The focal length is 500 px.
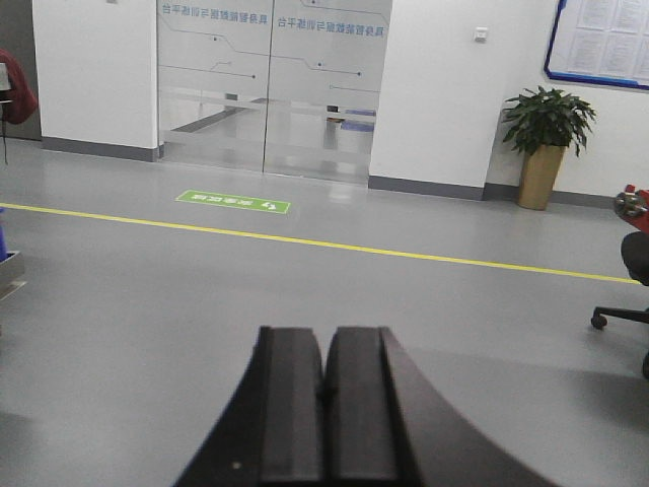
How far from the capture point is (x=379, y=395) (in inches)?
3.82

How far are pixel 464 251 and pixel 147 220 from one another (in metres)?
1.865

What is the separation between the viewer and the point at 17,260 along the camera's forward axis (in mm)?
1503

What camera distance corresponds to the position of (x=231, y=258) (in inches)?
99.83

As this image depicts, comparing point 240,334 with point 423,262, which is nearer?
point 240,334

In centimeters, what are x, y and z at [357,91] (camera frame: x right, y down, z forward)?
(24.4, -108.9, 403.7)

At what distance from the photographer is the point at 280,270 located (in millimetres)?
2450

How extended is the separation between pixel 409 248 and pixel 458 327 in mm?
897

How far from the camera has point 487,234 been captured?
3309 mm

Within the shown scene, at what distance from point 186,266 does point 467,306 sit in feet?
4.343

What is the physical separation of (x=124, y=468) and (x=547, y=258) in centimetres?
254.5

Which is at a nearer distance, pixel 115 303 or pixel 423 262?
pixel 115 303

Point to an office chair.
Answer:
(638, 256)

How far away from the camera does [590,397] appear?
1.729 metres

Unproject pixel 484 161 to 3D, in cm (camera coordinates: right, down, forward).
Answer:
(127.5, -53.3, 409.7)

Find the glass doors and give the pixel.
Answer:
(269,85)

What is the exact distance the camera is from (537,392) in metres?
1.725

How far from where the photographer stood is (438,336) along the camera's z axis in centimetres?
200.7

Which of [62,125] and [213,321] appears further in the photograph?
[62,125]
